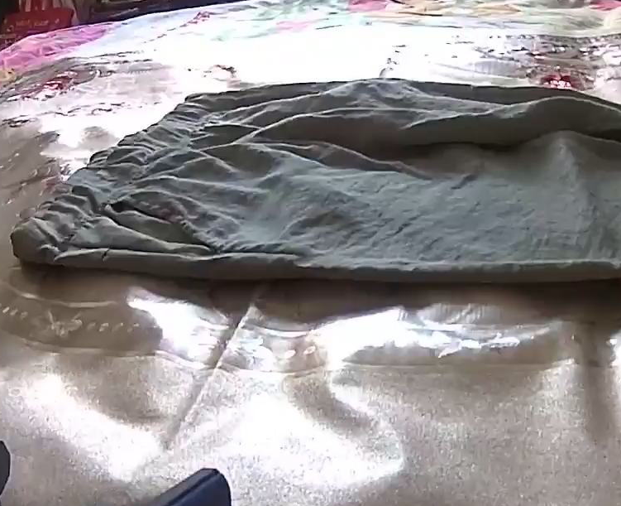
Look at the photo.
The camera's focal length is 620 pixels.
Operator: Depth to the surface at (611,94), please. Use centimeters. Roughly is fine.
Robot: Approximately 62 cm.
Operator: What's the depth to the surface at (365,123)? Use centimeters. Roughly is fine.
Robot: Approximately 48 cm.
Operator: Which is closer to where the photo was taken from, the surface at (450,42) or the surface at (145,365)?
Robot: The surface at (145,365).
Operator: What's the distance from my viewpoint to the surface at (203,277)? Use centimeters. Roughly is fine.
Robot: Approximately 34 cm.
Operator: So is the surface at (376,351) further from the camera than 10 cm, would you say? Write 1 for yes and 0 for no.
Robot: 1
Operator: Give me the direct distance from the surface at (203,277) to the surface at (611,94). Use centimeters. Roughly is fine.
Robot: Approximately 52 cm.
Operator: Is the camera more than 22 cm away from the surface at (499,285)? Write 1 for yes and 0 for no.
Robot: 1
